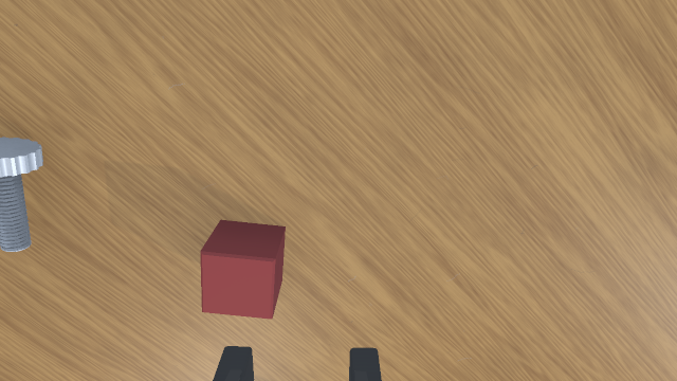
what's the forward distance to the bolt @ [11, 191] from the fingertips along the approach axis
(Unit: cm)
around 12.0 cm
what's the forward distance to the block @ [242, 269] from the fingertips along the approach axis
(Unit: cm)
around 9.7 cm
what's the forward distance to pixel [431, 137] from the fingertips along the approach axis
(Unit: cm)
around 13.5 cm
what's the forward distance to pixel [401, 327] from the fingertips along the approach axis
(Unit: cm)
around 13.8 cm
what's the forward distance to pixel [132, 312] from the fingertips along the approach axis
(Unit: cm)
around 14.4 cm
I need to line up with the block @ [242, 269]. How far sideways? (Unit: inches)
left: 1.6 in
